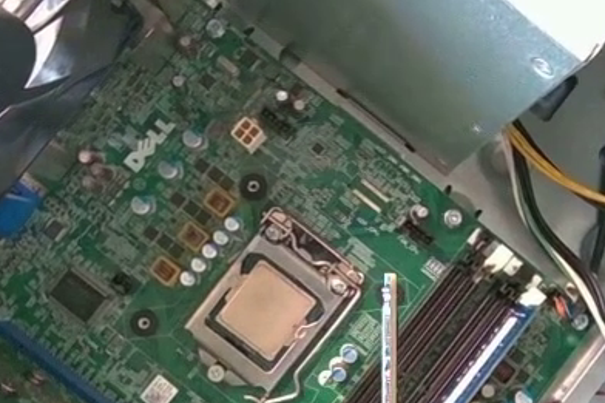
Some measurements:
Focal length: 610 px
1. Looking at the processor socket at (287,289), how wide is it (inches)? A rough figure will do.
approx. 3 inches
